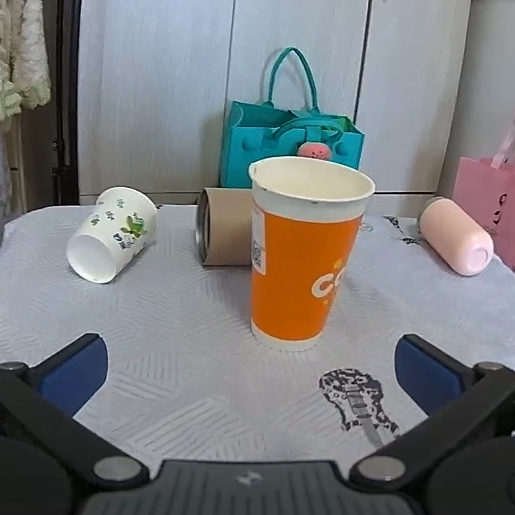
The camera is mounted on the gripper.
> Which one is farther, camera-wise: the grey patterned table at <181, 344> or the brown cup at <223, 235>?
I'd go with the brown cup.
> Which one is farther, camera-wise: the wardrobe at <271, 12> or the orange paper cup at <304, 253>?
I'd go with the wardrobe.
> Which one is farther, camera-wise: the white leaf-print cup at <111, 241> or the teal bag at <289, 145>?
I'd go with the teal bag.
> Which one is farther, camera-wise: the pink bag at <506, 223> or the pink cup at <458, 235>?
I'd go with the pink bag.
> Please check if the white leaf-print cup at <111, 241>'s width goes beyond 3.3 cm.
Yes
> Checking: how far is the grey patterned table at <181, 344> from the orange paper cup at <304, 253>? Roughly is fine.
The distance is about 0.12 m.
